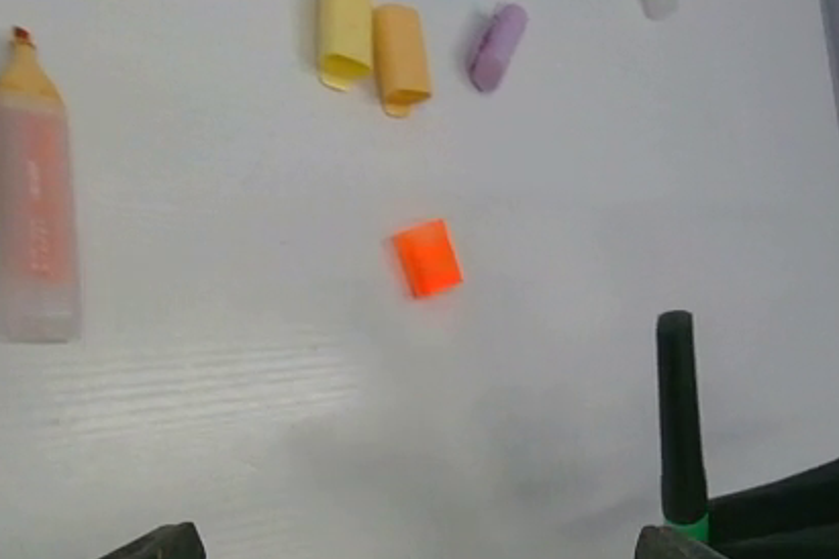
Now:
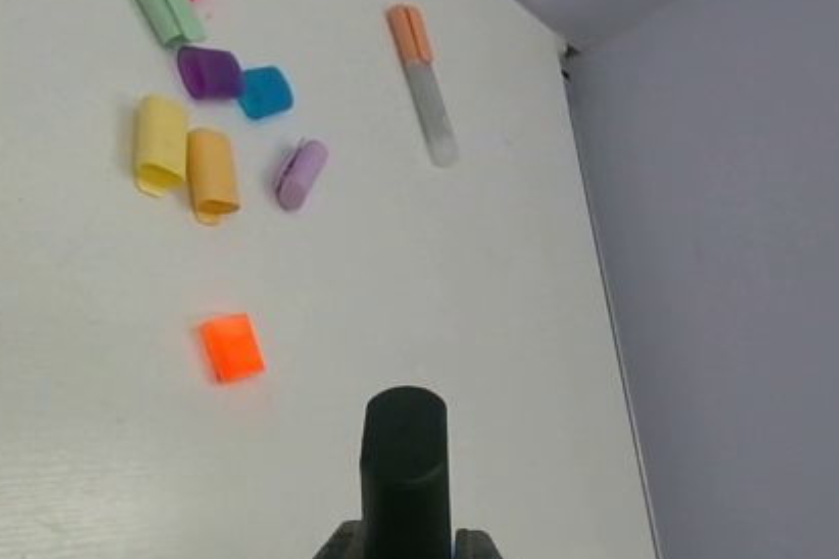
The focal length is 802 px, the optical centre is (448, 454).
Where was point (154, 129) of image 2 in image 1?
[337, 11]
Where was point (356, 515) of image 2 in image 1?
[562, 435]
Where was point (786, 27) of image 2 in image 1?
out of view
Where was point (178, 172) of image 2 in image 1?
[365, 60]
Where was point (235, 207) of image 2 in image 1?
[427, 94]
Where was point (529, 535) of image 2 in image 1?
[750, 447]
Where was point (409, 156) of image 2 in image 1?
[618, 9]
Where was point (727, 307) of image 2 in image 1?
out of view
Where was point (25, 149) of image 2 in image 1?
[204, 52]
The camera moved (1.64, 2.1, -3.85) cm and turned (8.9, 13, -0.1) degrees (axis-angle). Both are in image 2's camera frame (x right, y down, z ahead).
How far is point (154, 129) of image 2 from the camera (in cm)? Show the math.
Same point in image 1: (337, 11)
Lens distortion: small
Without the rotation = (337, 11) rotated by (-8.9, -13, 0.1) degrees = (158, 142)
Shift in y = 142 - 129 = 13 px
Pixels from centre = 142 - 454 = -312 px
Depth = (focal length * move down - pixels from centre * move ahead) / shift = (802 * 2.1 - (-312) * (-3.85)) / 13 = (1684.2 - 1201.2) / 13 = 483 / 13 = 37.2 cm
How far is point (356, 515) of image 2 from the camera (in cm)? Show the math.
Same point in image 1: (562, 435)
Lens distortion: small
Without the rotation = (562, 435) rotated by (-8.9, -13, 0.1) degrees = (379, 561)
Shift in y = 561 - 515 = 46 px
Pixels from centre = 561 - 454 = 107 px
Depth = (focal length * move down - pixels from centre * move ahead) / shift = (802 * 2.1 - 107 * (-3.85)) / 46 = (1684.2 - (-411.95)) / 46 = 2096.15 / 46 = 45.6 cm
